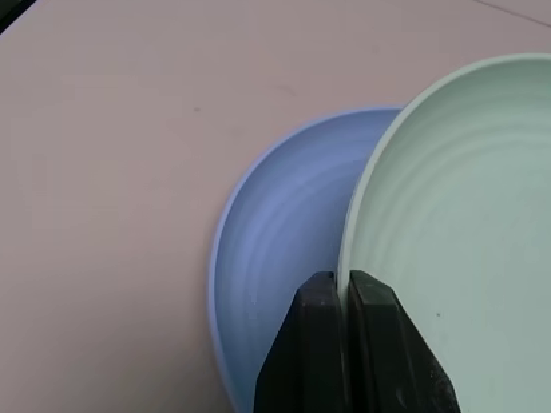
In camera coordinates, the point at (498, 124) has a depth of 16 cm.
Along the optical axis, the blue plate near (282, 250) is offset behind the point at (14, 332) by 3 cm.
The camera depth at the point at (131, 43) is 27 cm.
Of the point at (197, 281) and the point at (468, 255), the one sitting further away is the point at (197, 281).
The distance between the camera and the point at (357, 281) comes out to 11 cm.
The distance from the point at (14, 332) to the point at (197, 281) is 7 cm.
Going straight from the blue plate near (282, 250) to the point at (357, 281) covers 10 cm.
